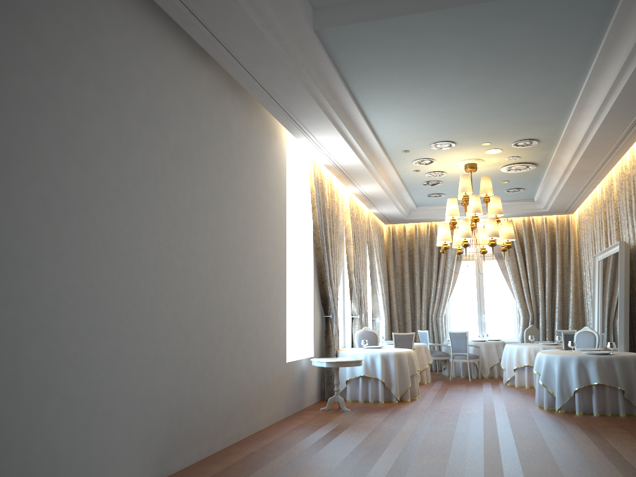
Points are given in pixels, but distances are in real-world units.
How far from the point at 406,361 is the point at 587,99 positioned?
4.94 metres

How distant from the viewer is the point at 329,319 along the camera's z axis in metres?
9.85

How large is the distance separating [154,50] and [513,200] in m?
10.9

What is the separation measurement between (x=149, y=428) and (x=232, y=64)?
3.69m

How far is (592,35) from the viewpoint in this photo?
5.82 m

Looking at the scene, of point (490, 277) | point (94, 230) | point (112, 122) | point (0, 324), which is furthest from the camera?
point (490, 277)

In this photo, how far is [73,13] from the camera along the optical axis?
4021 millimetres

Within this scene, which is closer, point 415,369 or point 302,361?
point 302,361

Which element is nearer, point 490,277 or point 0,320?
point 0,320

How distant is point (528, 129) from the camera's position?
28.5 ft

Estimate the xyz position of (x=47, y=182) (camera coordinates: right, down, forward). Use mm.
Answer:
(-1814, -373, 3695)

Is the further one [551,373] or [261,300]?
[551,373]

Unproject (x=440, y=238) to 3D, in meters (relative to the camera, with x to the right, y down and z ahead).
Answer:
(2.23, -0.01, 10.07)

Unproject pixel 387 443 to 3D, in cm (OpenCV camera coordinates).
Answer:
(77, 229, 614)

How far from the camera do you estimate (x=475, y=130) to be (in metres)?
8.69

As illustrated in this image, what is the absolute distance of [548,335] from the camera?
14.1 meters

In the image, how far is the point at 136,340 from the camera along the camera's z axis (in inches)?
180

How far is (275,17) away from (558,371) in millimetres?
6431

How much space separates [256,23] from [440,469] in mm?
4440

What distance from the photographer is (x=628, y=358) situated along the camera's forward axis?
26.1ft

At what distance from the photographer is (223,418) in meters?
6.00

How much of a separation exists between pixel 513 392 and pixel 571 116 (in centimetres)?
524

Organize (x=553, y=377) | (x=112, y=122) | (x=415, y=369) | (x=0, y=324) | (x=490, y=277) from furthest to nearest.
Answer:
(x=490, y=277) → (x=415, y=369) → (x=553, y=377) → (x=112, y=122) → (x=0, y=324)
